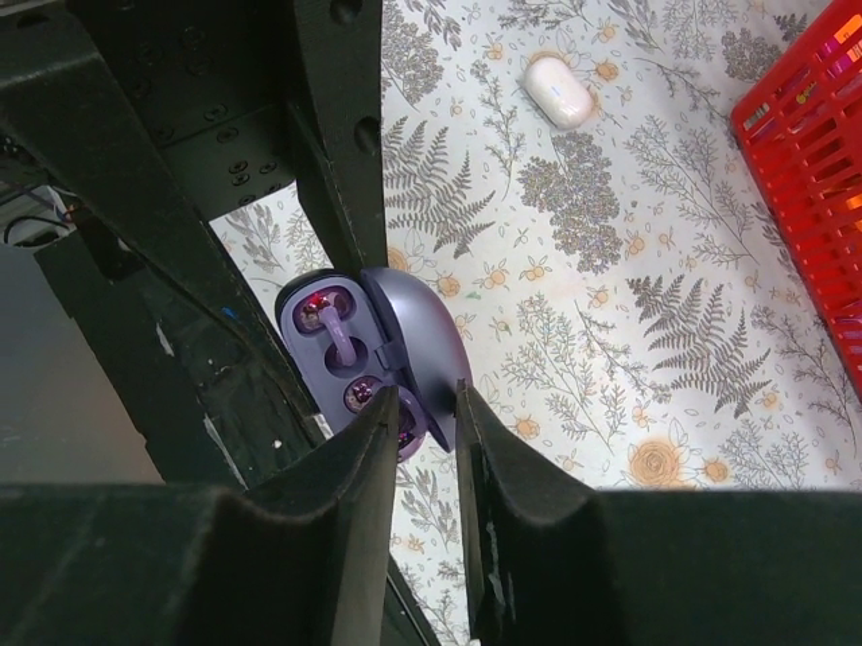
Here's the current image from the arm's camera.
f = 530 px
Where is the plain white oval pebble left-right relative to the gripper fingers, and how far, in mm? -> 115mm right.
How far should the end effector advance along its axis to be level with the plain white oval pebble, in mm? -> 367mm.
